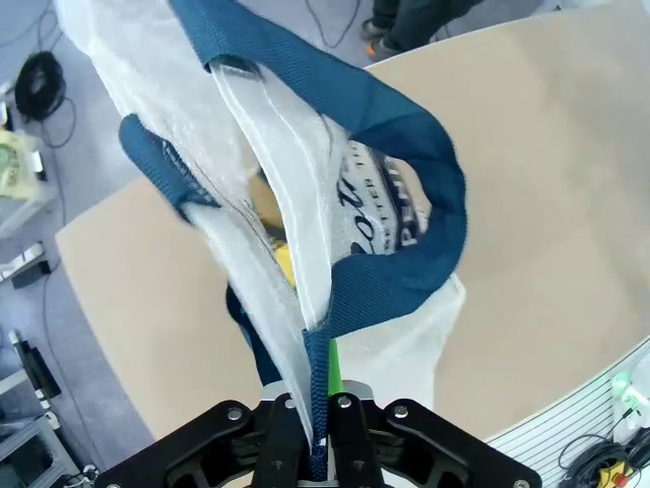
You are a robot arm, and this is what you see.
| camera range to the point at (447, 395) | 19.4 in |
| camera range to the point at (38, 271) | 55.5 in |
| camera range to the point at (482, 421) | 19.5 in |
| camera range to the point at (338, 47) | 48.7 in |
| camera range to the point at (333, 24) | 48.3 in |
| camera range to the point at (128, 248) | 19.5 in |
